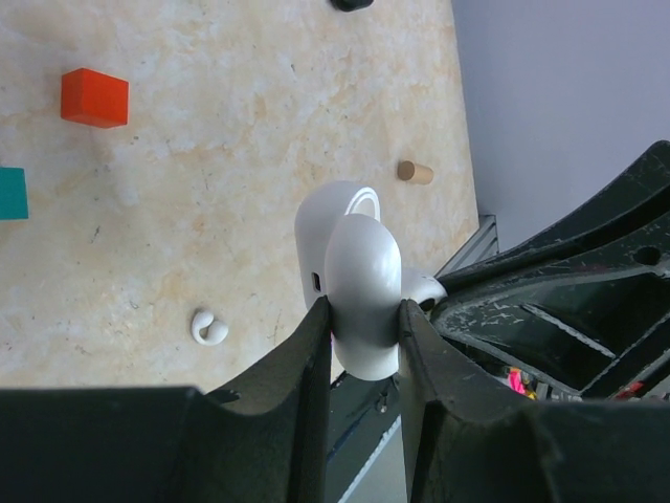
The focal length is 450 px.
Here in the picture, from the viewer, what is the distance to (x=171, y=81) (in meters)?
0.315

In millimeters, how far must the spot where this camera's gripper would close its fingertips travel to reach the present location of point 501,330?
58

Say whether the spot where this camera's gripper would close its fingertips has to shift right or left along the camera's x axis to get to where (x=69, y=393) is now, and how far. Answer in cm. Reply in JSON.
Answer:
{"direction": "left", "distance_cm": 3.1}

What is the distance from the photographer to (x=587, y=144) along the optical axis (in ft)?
2.153

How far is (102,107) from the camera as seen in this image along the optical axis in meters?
0.257

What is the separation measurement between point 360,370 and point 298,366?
6.0 cm

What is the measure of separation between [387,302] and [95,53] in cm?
25.1

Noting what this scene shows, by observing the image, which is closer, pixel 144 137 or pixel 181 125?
pixel 144 137

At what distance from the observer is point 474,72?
2.321ft

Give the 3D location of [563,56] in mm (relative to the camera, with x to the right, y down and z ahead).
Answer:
(330, -282, 627)

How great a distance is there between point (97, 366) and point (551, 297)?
0.861ft

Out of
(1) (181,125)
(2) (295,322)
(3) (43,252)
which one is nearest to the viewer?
(3) (43,252)

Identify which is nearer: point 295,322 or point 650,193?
point 650,193

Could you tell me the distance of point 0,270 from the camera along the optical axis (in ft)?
0.808

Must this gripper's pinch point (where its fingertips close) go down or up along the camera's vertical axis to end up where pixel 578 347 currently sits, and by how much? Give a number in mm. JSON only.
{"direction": "down", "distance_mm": 21}

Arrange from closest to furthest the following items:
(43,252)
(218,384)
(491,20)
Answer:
(43,252) < (218,384) < (491,20)

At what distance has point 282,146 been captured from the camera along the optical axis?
0.399 m

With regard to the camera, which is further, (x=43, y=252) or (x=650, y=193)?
(x=43, y=252)

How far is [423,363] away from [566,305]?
104 millimetres

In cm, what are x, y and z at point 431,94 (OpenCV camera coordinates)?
(13.3, -21.5, 61.3)

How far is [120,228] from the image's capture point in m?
0.294

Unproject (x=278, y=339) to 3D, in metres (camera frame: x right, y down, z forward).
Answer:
(-0.049, 0.078, 0.407)

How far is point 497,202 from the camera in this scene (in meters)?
0.786

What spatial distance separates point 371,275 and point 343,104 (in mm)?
371

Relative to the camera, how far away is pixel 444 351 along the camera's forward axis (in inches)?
3.85

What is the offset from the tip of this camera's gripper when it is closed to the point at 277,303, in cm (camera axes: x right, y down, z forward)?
(-6.1, 2.6, 25.6)

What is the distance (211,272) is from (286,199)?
0.098m
